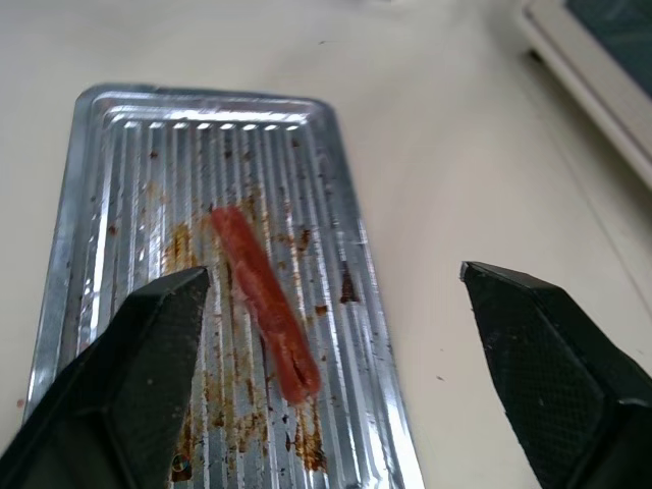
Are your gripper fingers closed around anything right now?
No, my gripper fingers are open and not holding anything.
Please report the distance between the lens and the surface at (186,214). In centimetres, please.
19.8 centimetres
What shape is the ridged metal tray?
The tray is rectangular with rounded corners.
please estimate depth for the surface at (177,287)
In centimetres, please.
8.2 centimetres
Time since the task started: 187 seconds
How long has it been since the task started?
It has been 187 seconds since the task started.
Between the surface at (520,292) and the sausage at (264,300), which is further from where the shot was taken?
the sausage at (264,300)
Estimate how far from the lens the surface at (63,302) is. In centimetres, please.
15.9 centimetres
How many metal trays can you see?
One tray.
